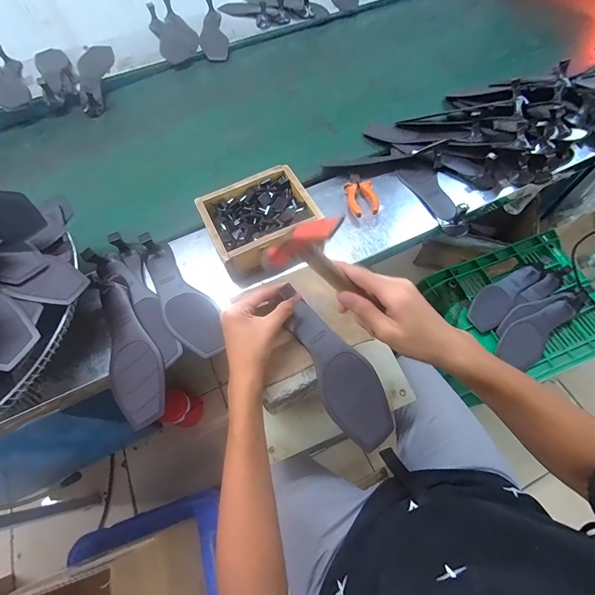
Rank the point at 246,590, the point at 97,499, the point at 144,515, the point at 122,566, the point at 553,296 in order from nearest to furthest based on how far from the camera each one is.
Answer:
1. the point at 246,590
2. the point at 122,566
3. the point at 553,296
4. the point at 144,515
5. the point at 97,499

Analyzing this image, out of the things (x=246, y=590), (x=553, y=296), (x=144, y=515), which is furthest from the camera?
(x=144, y=515)

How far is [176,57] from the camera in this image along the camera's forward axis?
0.843 m

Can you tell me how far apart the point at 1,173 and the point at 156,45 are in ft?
1.718

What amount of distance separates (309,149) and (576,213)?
107.1 cm

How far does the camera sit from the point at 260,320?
1.297 ft

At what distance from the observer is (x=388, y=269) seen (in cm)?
146.6

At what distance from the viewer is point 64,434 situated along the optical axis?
3.415 feet

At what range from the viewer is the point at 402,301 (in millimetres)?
306

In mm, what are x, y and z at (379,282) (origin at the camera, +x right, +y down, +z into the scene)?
(83, -15, 315)

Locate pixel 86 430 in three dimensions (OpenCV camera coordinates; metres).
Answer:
(-0.728, 0.458, 1.081)

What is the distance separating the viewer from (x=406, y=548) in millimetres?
352

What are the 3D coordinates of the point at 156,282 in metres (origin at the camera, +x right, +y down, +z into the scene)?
(-0.233, -0.024, 0.520)

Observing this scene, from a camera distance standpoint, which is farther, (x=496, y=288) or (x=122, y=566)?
(x=496, y=288)

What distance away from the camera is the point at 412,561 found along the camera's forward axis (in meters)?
0.326

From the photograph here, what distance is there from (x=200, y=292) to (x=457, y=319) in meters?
0.578

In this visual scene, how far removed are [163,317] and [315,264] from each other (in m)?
0.297

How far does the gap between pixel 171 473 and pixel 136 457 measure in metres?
0.143

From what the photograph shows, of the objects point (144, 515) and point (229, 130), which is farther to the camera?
point (144, 515)

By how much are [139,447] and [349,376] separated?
1054mm

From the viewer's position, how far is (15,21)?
1.289 meters

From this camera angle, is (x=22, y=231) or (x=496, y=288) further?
(x=496, y=288)

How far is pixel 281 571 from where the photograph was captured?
0.329 m
